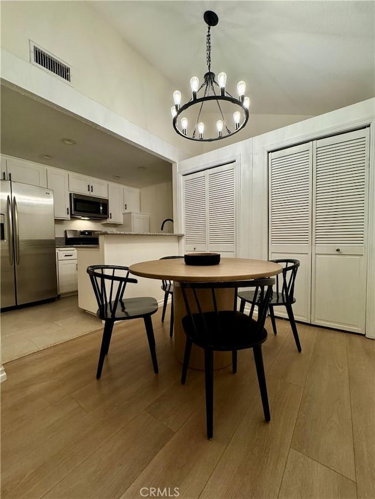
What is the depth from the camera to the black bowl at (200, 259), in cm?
155.6
